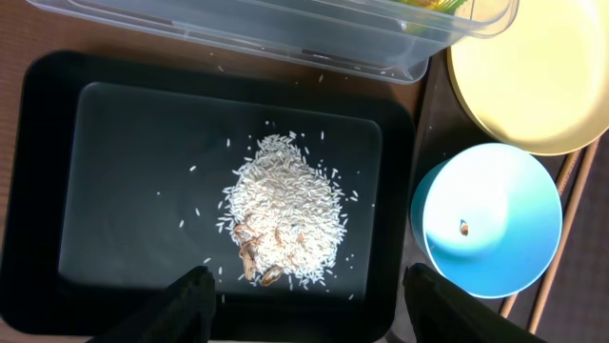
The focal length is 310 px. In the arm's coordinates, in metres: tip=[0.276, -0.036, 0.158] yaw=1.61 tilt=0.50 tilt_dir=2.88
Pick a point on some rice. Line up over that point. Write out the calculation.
Rice: at (284, 196)
Spot straight below the gripper: (273, 217)
Gap right in the picture ≈ 0.008 m
Gap up in the picture ≈ 0.017 m
Picture right, in the arm's axes = (cos(yaw), sin(yaw)) = (cos(1.61), sin(1.61)) = (-0.039, 0.999)
Picture up, in the arm's axes = (-sin(yaw), cos(yaw)) = (-0.999, -0.039)
Move = gap right × picture right + gap up × picture up = 0.008 × (-0.039, 0.999) + 0.017 × (-0.999, -0.039) = (-0.017, 0.007) m
New position = tip + move = (0.276, -0.036) + (-0.017, 0.007) = (0.259, -0.029) m
Distance to move = √((-0.017)² + 0.007²) = 0.018 m
Already lined up (within 0.02 m)? 0.018 < 0.02, so yes
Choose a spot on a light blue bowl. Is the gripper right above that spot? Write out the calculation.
Light blue bowl: at (489, 191)
Spot straight below the gripper: (273, 217)
Gap right in the picture ≈ 0.194 m
Gap up in the picture ≈ 0.022 m
Picture right, in the arm's axes = (cos(yaw), sin(yaw)) = (cos(1.61), sin(1.61)) = (-0.039, 0.999)
Picture up, in the arm's axes = (-sin(yaw), cos(yaw)) = (-0.999, -0.039)
Move = gap right × picture right + gap up × picture up = 0.194 × (-0.039, 0.999) + 0.022 × (-0.999, -0.039) = (-0.030, 0.193) m
New position = tip + move = (0.276, -0.036) + (-0.030, 0.193) = (0.246, 0.157) m
Distance to move = √((-0.030)² + 0.193²) = 0.195 m
Lined up (within 0.02 m)? 0.195 ≥ 0.02, so no
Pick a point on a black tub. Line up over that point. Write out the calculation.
Black tub: at (126, 122)
Spot straight below the gripper: (273, 217)
Gap right in the picture ≈ -0.116 m
Gap up in the picture ≈ 0.074 m
Picture right, in the arm's axes = (cos(yaw), sin(yaw)) = (cos(1.61), sin(1.61)) = (-0.039, 0.999)
Picture up, in the arm's axes = (-sin(yaw), cos(yaw)) = (-0.999, -0.039)
Move = gap right × picture right + gap up × picture up = -0.116 × (-0.039, 0.999) + 0.074 × (-0.999, -0.039) = (-0.069, -0.119) m
New position = tip + move = (0.276, -0.036) + (-0.069, -0.119) = (0.207, -0.155) m
Distance to move = √((-0.069)² + (-0.119)²) = 0.138 m
Already lined up (within 0.02 m)? 0.138 ≥ 0.02, so no
